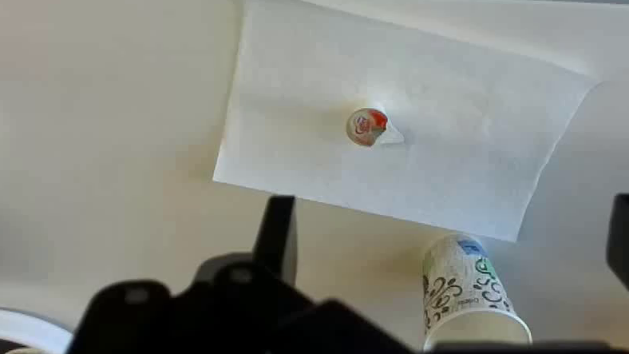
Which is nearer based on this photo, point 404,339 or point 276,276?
point 276,276

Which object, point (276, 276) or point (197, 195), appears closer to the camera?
point (276, 276)

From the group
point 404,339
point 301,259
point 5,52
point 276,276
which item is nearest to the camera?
point 276,276

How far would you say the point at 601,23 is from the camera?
1.425 feet

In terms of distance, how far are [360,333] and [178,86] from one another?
16.22 inches

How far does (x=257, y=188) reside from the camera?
525mm

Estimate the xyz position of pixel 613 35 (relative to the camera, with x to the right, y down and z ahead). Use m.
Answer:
(0.233, -0.110, 0.440)

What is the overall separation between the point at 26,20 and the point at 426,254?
39.8 centimetres

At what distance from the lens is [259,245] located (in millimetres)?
132

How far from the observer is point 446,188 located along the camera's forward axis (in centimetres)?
52.4

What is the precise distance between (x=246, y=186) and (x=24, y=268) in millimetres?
249

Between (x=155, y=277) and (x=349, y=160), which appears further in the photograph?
(x=155, y=277)

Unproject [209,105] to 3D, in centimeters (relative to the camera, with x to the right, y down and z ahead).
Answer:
(-8.6, -5.9, 48.4)

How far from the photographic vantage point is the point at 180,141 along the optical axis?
19.93 inches

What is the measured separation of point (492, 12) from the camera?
432 mm

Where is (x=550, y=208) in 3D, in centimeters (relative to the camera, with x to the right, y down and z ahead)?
(22.2, 3.0, 54.1)

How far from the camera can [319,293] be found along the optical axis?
1.999 ft

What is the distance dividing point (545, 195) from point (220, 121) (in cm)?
30.1

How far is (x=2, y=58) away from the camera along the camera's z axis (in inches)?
18.36

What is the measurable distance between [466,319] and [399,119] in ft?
0.56

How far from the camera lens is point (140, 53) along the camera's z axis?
46.0cm

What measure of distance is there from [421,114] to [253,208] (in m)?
0.18

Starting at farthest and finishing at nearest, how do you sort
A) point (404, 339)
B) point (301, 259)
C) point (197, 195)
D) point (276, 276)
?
point (404, 339)
point (301, 259)
point (197, 195)
point (276, 276)
